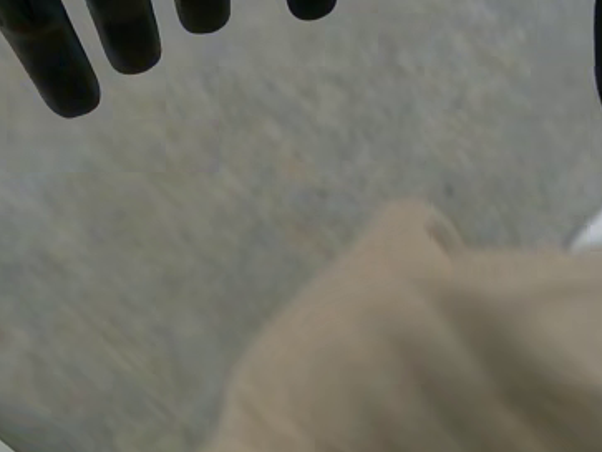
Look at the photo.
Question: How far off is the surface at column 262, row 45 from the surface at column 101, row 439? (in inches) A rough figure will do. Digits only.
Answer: 13

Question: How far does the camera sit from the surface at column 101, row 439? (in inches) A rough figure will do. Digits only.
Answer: 19

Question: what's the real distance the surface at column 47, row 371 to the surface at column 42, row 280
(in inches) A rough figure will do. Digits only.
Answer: 3

